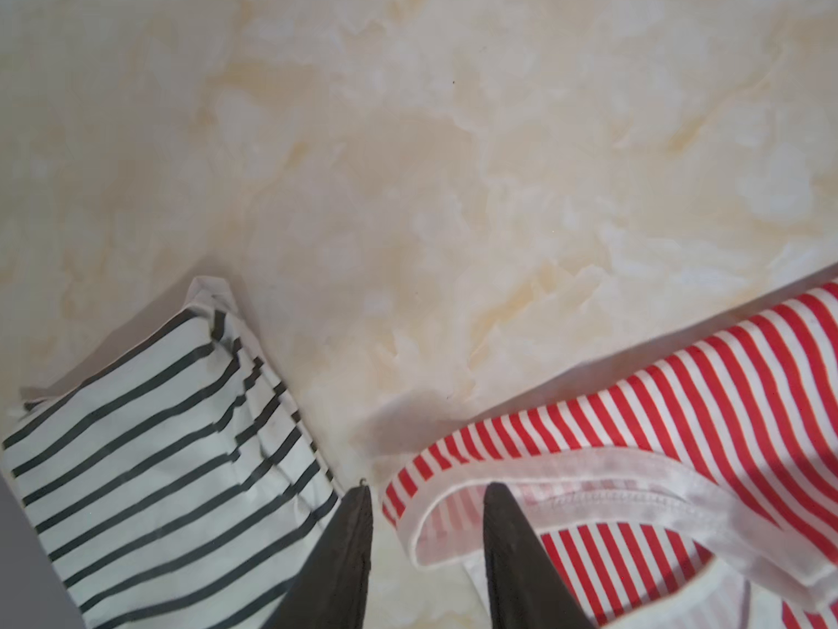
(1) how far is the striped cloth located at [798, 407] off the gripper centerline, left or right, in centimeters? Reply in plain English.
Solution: Around 16.4 cm right.
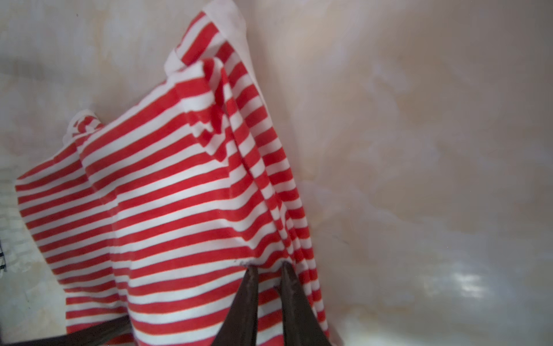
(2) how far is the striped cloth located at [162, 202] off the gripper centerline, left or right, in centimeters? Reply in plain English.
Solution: Around 6.1 cm left.
